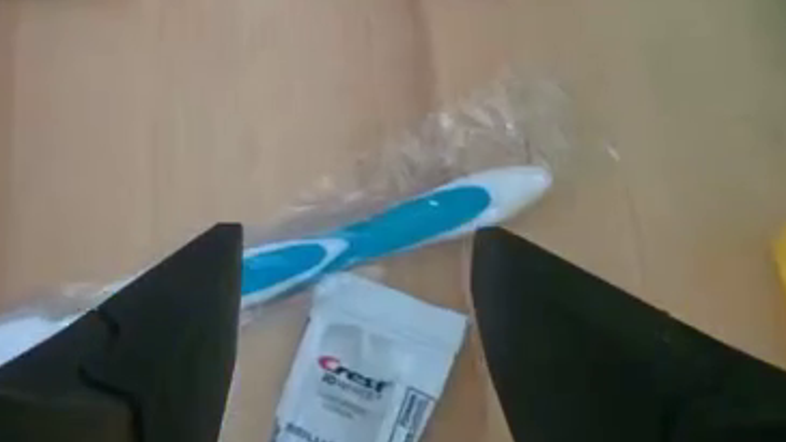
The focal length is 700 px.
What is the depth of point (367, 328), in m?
0.17
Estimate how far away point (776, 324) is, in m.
0.15
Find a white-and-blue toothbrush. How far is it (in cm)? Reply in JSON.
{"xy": [489, 195], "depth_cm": 17.0}
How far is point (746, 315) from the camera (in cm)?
15.6
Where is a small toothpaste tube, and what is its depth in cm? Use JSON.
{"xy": [380, 343], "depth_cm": 16.8}
